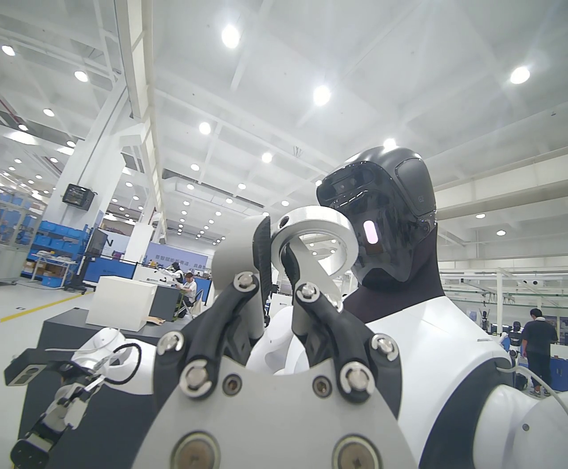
depth from camera for pixel [135, 336]
Measure in centimeters. Roughly is fine. Answer in a sentence.
Relative to the camera, pixel [135, 336] sits at a depth of 100 cm.

Which has the larger distance to the camera, pixel [80, 291] or pixel [487, 364]? Answer in a sentence.
Between pixel [80, 291] and pixel [487, 364], the greater distance from the camera belongs to pixel [80, 291].

what depth is pixel [471, 234] at
Measure in centimeters. Roughly is fine. Answer in a sentence.
Pixel [471, 234] has a depth from the camera of 672 cm.

how far apart pixel [387, 300] and pixel [471, 234]
Measure in centimeters. Roughly is fine. Tell me briefly.
Straight-line distance, pixel [387, 300] to pixel [471, 234]: 896 cm.

